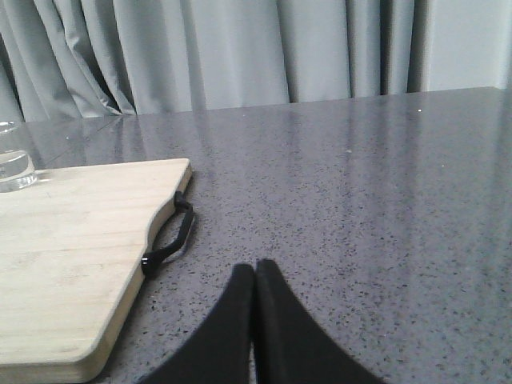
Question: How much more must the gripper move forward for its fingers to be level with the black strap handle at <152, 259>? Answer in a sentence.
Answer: The forward offset of the black strap handle at <152, 259> from the gripper's fingertips along the gripper's axis is 13.6 cm.

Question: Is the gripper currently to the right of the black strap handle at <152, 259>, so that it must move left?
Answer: Yes.

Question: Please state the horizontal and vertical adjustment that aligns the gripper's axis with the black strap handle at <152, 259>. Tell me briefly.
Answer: You'd move 7.2 cm to the left and 7.2 cm down.

